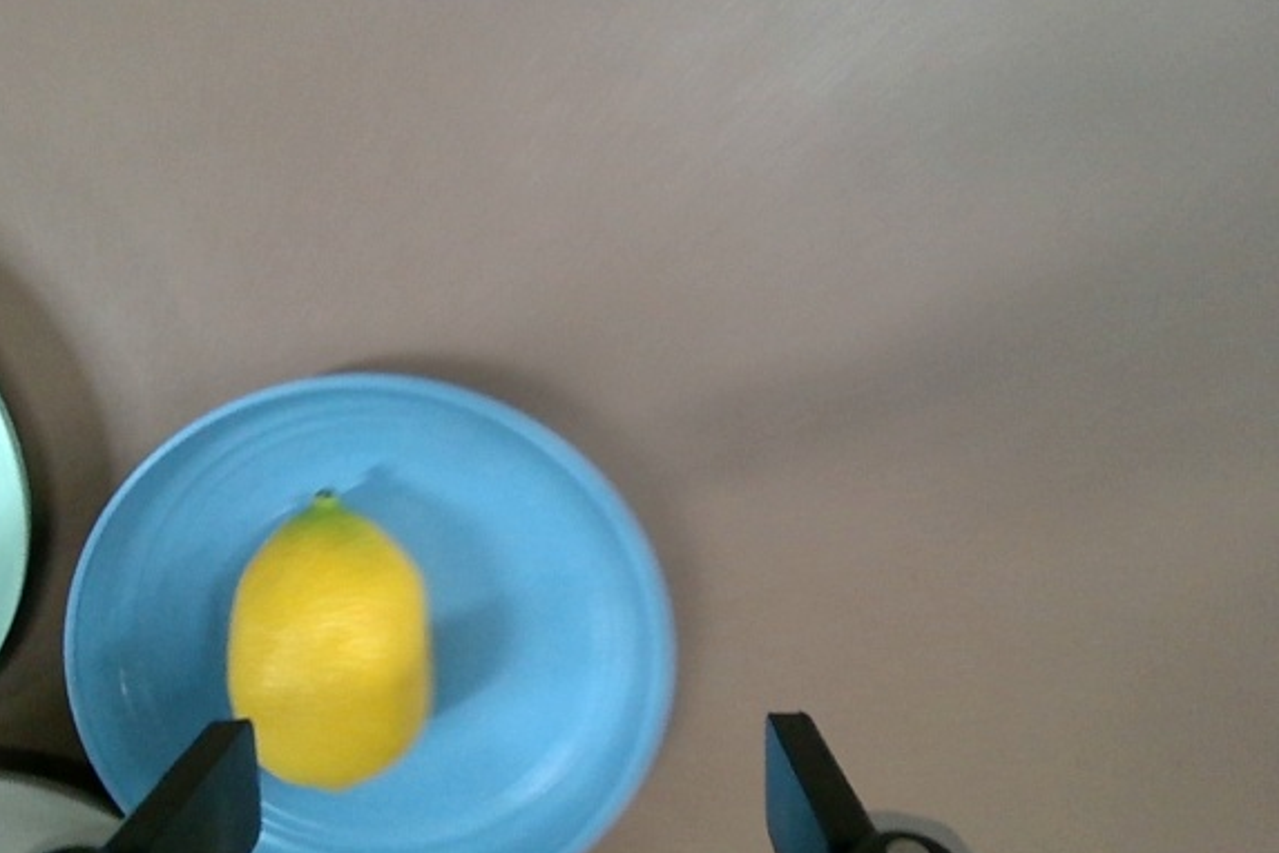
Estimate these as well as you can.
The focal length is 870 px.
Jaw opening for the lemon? 2.3 inches
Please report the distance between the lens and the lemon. 9.7 inches
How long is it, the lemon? 3.5 inches
